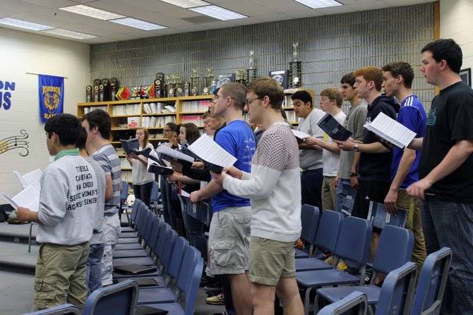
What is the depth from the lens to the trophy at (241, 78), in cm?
982.0
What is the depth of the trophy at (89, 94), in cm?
1185.9
